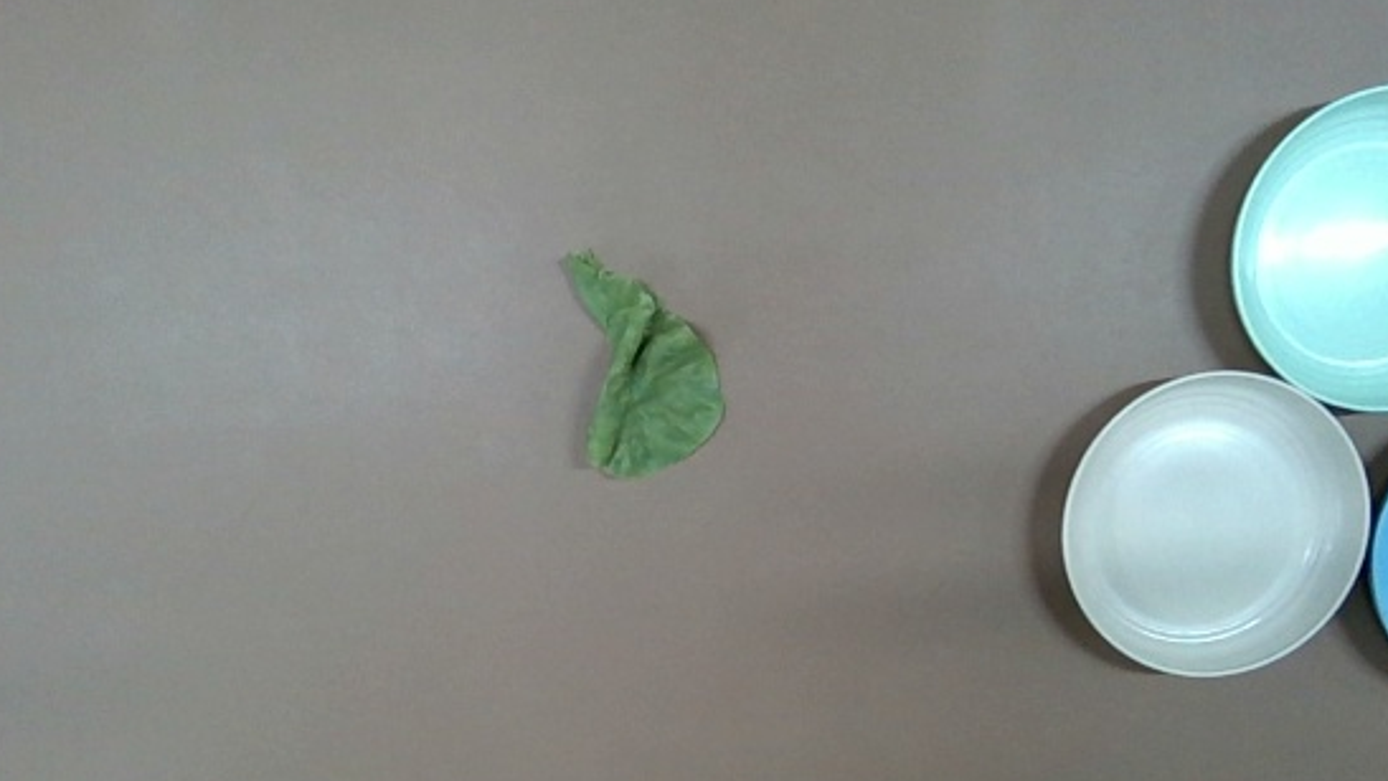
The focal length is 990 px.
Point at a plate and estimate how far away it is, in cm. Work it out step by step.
Pixel: (1216, 523)
Edge pixels: (1064, 524), (1368, 524)
Size in the image = 1368 - 1064 = 304 px
Real size ~ 19.6 cm
Distance = focal length * real size / size in the image = 990 * 19.6 / 304 = 63.8 cm
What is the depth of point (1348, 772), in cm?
67.1
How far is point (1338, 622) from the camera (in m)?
0.658
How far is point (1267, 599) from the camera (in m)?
0.646
